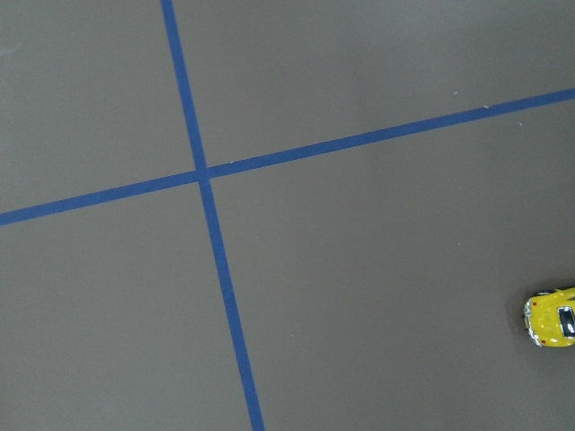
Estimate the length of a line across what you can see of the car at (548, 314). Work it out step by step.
Real size ≈ 4.7 cm
Edge pixels: (548, 290), (548, 347)
Size in pixels = 347 − 290 = 57 px
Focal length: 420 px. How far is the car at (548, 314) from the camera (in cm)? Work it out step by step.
Depth = focal length × real size ÷ size in pixels = 420 × 4.7 ÷ 57 = 34.6 cm
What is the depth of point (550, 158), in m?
0.39
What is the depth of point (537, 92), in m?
0.39
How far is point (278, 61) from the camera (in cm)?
37.2
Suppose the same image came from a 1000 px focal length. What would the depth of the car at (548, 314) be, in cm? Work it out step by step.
Depth = focal length × real size ÷ size in pixels = 1000 × 4.7 ÷ 57 = 82.5 cm
